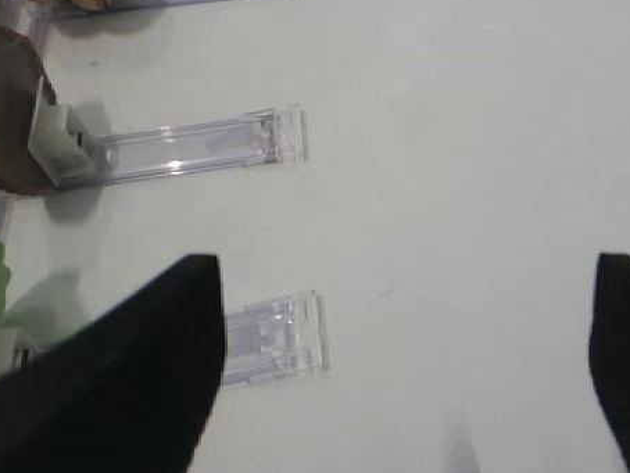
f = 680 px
Q: Rotate the picture 90 degrees anticlockwise: which edge, top or bottom, is the meat patties near column 2, row 124 now closer to?
A: bottom
B: top
A: A
Q: Counting pixel columns from the left edge, does the meat patties near column 2, row 124 come after the middle column?
A: yes
B: no
A: B
